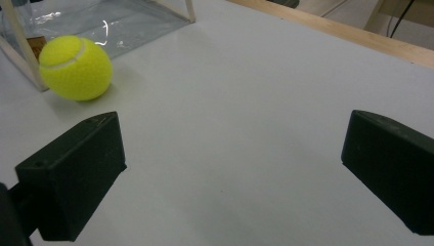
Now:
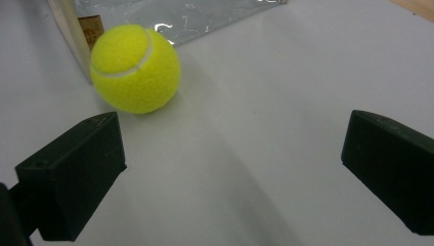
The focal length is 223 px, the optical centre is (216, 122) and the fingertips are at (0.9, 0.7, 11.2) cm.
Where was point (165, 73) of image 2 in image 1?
[97, 63]
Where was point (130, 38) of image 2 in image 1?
[68, 41]
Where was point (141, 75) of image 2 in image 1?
[79, 64]
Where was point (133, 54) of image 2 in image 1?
[71, 51]
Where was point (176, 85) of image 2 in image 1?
[109, 75]
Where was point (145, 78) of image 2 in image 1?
[82, 66]
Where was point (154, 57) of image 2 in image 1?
[87, 52]
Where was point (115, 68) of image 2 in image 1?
[58, 60]
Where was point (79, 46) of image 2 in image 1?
[29, 59]
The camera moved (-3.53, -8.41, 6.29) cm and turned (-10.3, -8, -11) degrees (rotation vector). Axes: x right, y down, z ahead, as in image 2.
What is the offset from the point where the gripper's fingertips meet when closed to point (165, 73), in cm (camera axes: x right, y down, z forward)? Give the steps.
Same point in image 1: (97, 63)
Lens distortion: small
Without the rotation = (97, 63) rotated by (10.3, 8, 11) degrees = (144, 3)
Parallax in y = 3 - 73 = -70 px
Pixels from centre = 3 - 122 = -119 px
Depth = (focal length * move down - pixels from centre * move ahead) / parallax = (223 * (-8.41) - (-119) * 6.29) / (-70) = (-1875.43 - (-748.51)) / (-70) = -1126.92 / (-70) = 16.1 cm
Right of the camera = (x - centre x) * depth / focal length = (165 - 216) * 16.1 / 223 = -3.7 cm
Down from the camera = (y - centre y) * depth / focal length = (73 - 122) * 16.1 / 223 = -3.5 cm
From the fingertips = (right, down, depth) - fingertips = (-3.7, -3.5, 16.1) - (0.9, 0.7, 11.2) = (-4.6, -4.2, 4.9) cm
Between the fingers? no
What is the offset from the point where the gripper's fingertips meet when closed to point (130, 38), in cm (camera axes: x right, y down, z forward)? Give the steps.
Same point in image 1: (68, 41)
Lens distortion: small
Without the rotation = (68, 41) rotated by (10.3, 8, 11) degrees = (120, -25)
Parallax in y = -25 - 38 = -63 px
Pixels from centre = -25 - 122 = -147 px
Depth = (focal length * move down - pixels from centre * move ahead) / parallax = (223 * (-8.41) - (-147) * 6.29) / (-63) = (-1875.43 - (-924.63)) / (-63) = -950.8 / (-63) = 15.1 cm
Right of the camera = (x - centre x) * depth / focal length = (130 - 216) * 15.1 / 223 = -5.8 cm
Down from the camera = (y - centre y) * depth / focal length = (38 - 122) * 15.1 / 223 = -5.7 cm
From the fingertips = (right, down, depth) - fingertips = (-5.8, -5.7, 15.1) - (0.9, 0.7, 11.2) = (-6.7, -6.4, 3.9) cm
Between the fingers? no
